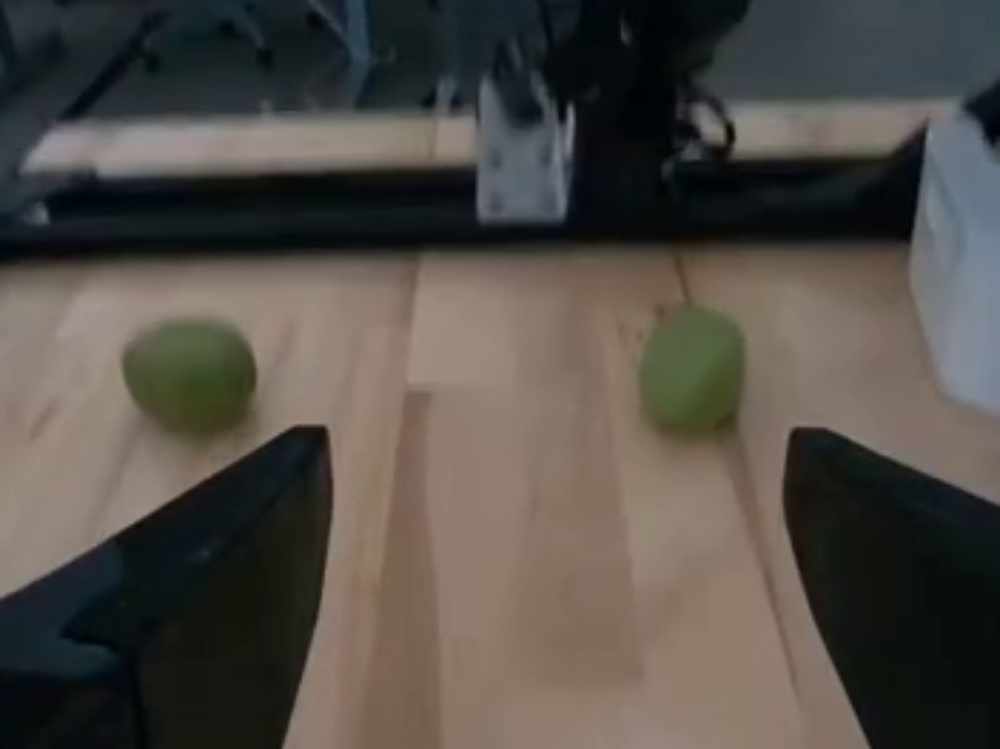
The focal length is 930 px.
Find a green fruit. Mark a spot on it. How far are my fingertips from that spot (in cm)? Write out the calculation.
Where the fingertips would meet: pixel (576, 477), depth ≈ 11.0 cm
Green fruit: pixel (189, 363), depth ≈ 38.5 cm
Ahead = object depth - fingertip depth = 38.5 - 11.0 = 27.5 cm
Right of the fingertips ≈ -13.6 cm
Down from the fingertips ≈ 0.1 cm
Total distance = sqrt(ahead^2 + right^2 + down^2) = sqrt(27.5^2 + (-13.6)^2 + 0.1^2) = 30.7 cm
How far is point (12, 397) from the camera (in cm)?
42.9
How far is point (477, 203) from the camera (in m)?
0.523
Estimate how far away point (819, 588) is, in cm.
9.9
